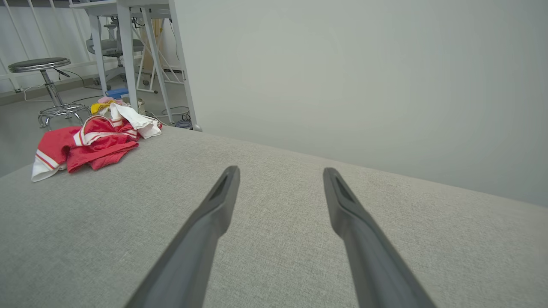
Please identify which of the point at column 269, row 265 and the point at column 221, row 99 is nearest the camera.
point at column 269, row 265
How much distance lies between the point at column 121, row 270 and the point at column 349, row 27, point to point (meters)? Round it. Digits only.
0.61
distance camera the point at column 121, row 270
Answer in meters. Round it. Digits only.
0.22
